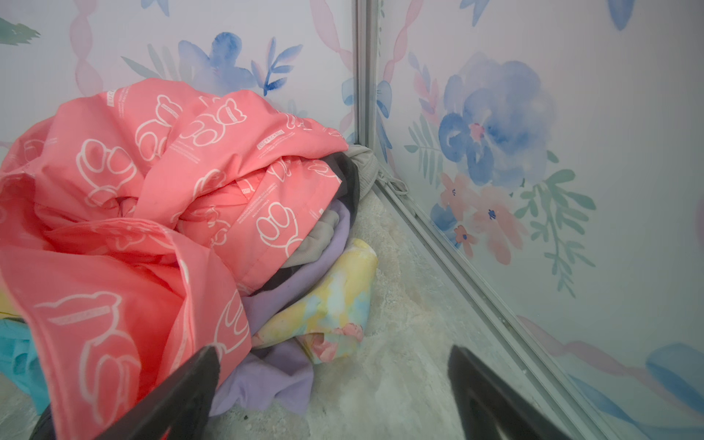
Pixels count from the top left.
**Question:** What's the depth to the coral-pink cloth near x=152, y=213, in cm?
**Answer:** Depth: 20.5 cm.

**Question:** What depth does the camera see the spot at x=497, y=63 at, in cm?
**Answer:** That's 25.2 cm.

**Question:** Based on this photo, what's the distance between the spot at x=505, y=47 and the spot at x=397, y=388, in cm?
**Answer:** Approximately 33.5 cm.

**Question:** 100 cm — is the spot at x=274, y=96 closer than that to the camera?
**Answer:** yes

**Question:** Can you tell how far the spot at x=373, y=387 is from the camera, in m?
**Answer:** 0.253 m, roughly.

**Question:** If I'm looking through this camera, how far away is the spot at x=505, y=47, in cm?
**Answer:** That's 24.0 cm.

